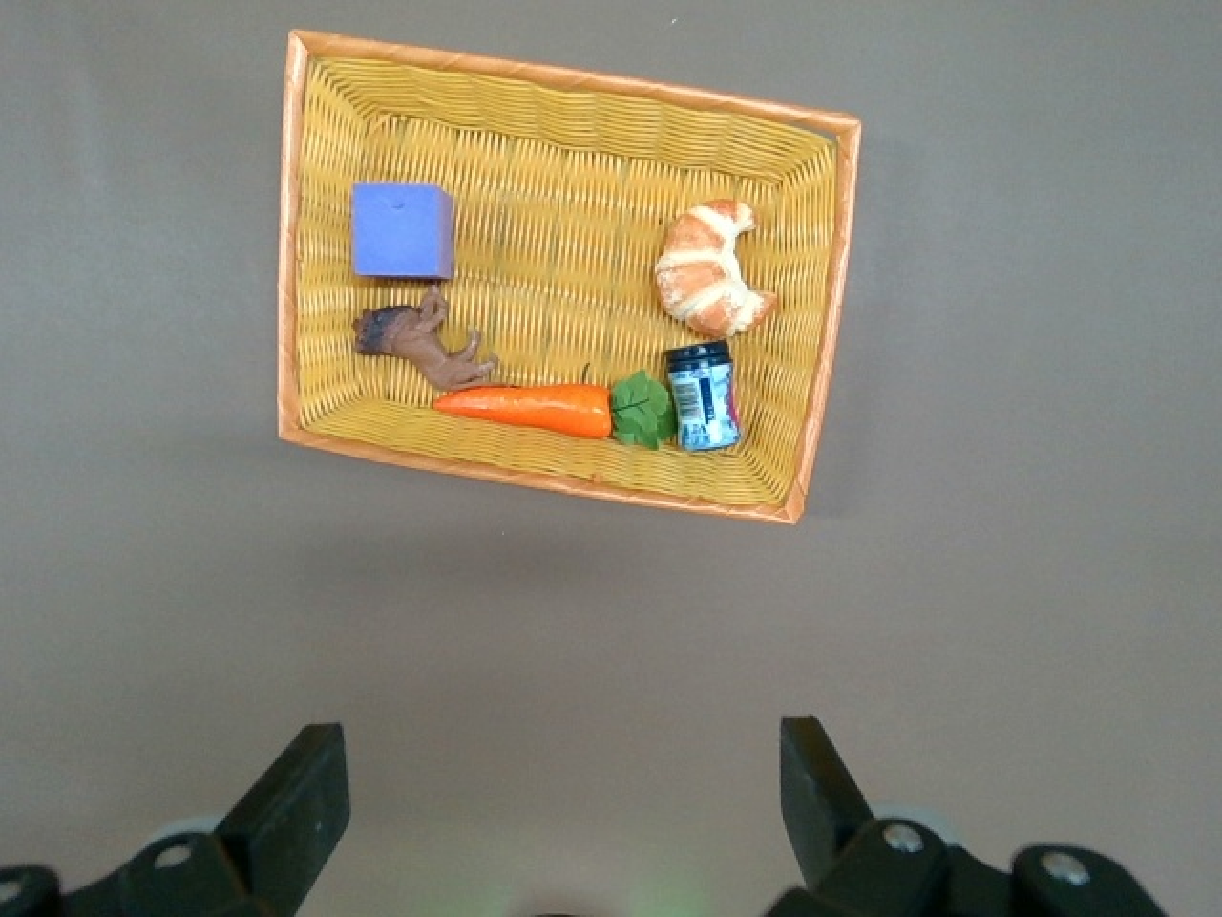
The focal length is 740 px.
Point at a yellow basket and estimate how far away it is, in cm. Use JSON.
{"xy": [569, 167], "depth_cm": 56.5}
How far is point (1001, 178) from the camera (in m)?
0.562
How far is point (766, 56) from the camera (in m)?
0.552
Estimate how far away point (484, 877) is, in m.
0.670
